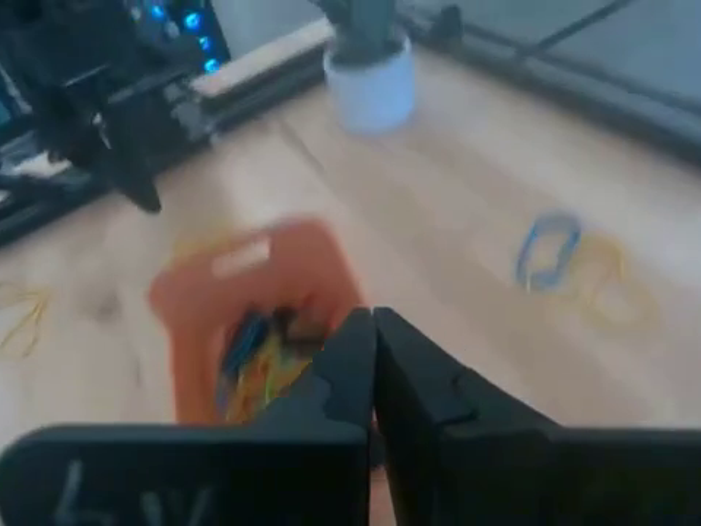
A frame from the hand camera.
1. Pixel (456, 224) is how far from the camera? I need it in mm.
Approx. 432 mm
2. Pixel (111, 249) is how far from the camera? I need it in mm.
Approx. 504 mm
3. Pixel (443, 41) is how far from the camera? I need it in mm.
Approx. 641 mm
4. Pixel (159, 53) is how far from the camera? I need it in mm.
Approx. 324 mm
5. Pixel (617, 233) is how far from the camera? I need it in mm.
Approx. 391 mm
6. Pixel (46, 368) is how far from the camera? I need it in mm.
Approx. 405 mm
